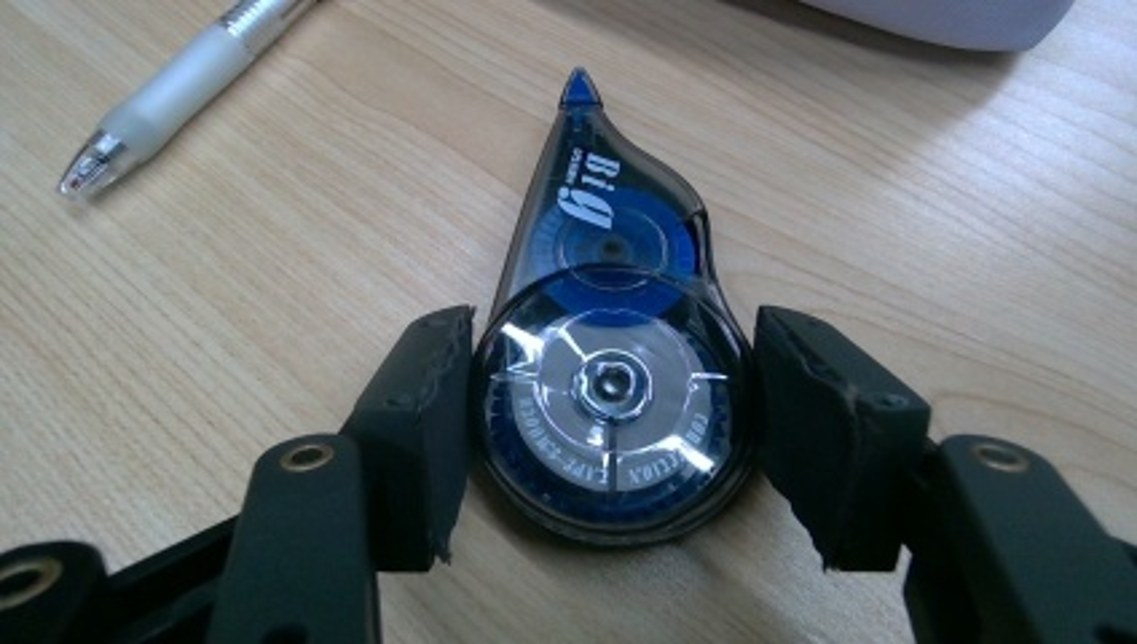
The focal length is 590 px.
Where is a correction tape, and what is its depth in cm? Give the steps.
Pixel: (612, 371)
Edges: (502, 280), (750, 359)
Size in pixels = sqrt((750 - 502)^2 + (359 - 280)^2) = 260 px
Actual size: about 4.1 cm
Distance = focal length * actual size / size in pixels = 590 * 4.1 / 260 = 9.3 cm
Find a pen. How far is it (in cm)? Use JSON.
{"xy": [143, 122], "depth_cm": 13.2}
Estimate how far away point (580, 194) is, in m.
0.104
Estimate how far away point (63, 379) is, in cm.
11.4
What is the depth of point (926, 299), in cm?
12.1
